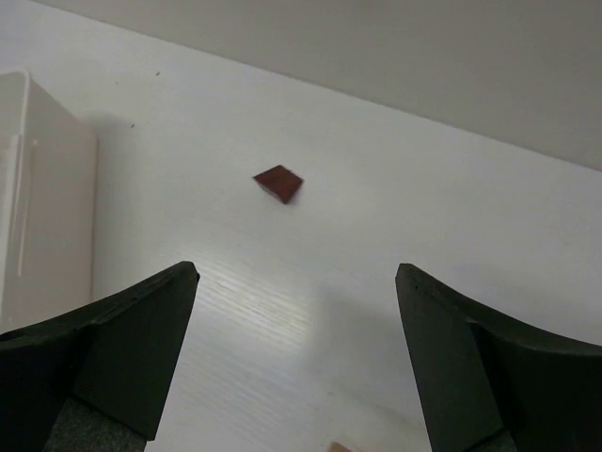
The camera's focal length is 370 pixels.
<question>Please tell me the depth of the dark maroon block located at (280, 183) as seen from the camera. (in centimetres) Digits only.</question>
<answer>33.0</answer>
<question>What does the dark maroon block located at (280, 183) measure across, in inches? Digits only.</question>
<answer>1.3</answer>
